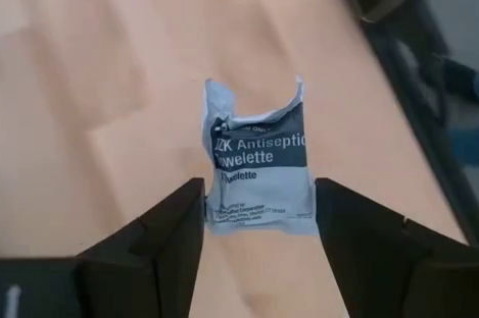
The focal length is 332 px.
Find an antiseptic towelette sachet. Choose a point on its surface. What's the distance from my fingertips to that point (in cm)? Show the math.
Where the fingertips would meet: pixel (262, 195), depth ≈ 11.0 cm
Antiseptic towelette sachet: pixel (259, 171), depth ≈ 10.4 cm
Ahead = object depth - fingertip depth = 10.4 - 11.0 = -0.6 cm
Right of the fingertips ≈ -0.1 cm
Down from the fingertips ≈ -0.8 cm
Straight-line distance = √(ahead² + right² + down²) = √((-0.6)² + (-0.1)² + (-0.8)²) = 1.0 cm
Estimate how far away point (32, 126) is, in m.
0.20
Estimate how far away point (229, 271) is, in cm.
20.9
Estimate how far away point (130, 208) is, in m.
0.21
